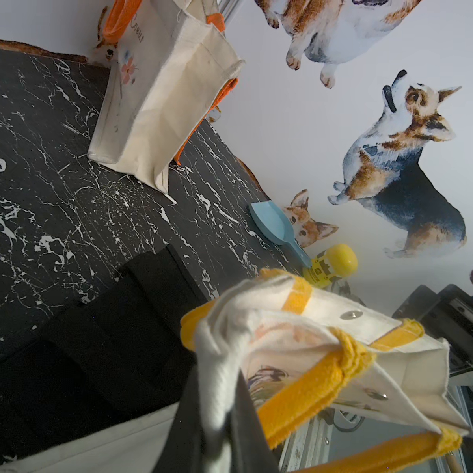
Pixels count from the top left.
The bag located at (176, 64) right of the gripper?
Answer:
nope
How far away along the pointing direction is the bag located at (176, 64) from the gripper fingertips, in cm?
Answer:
34.7 centimetres
